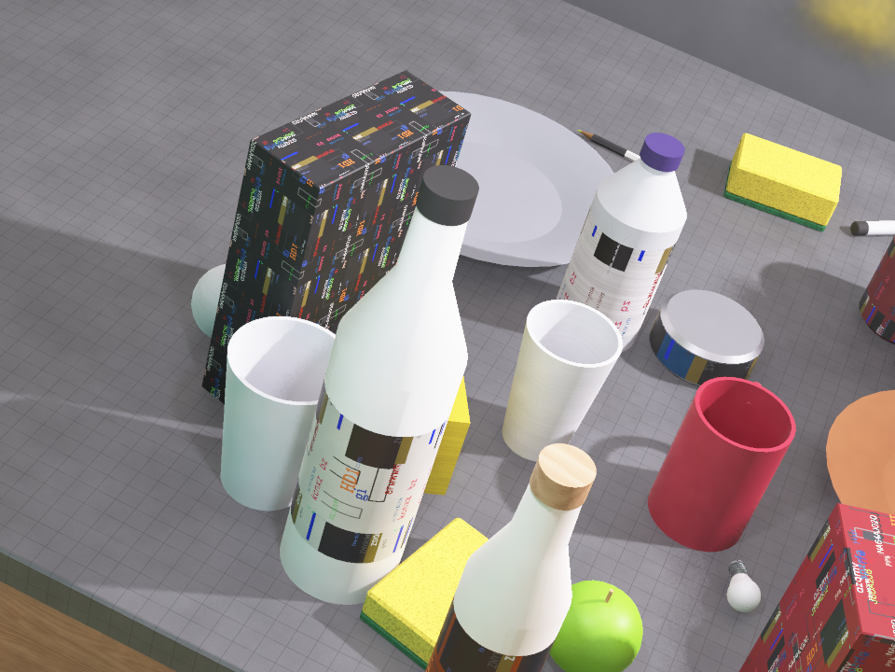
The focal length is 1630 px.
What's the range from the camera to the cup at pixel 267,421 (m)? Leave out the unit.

0.988

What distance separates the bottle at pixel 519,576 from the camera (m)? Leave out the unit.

0.838

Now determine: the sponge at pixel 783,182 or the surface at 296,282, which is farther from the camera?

sponge at pixel 783,182

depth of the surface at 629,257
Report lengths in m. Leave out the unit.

1.194

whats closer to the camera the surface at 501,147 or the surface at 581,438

surface at 581,438

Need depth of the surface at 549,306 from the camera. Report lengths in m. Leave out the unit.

1.121

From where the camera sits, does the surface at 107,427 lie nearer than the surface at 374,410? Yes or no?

no

